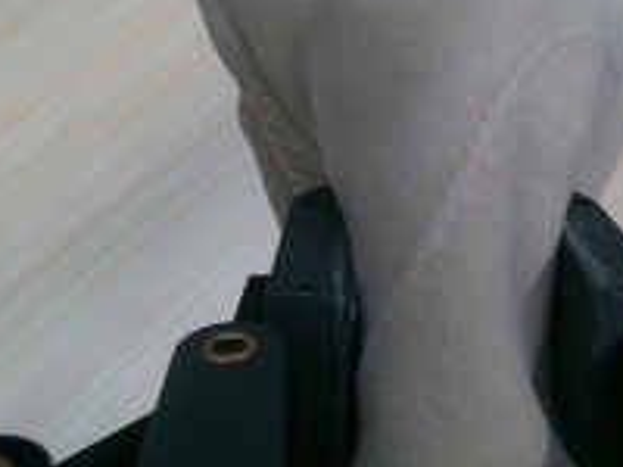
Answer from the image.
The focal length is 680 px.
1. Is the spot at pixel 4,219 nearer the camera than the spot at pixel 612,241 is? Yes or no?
No.
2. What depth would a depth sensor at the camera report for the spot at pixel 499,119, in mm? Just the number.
85
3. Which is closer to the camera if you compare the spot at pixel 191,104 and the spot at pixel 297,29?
spot at pixel 297,29
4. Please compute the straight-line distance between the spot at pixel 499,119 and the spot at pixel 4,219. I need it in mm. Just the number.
286
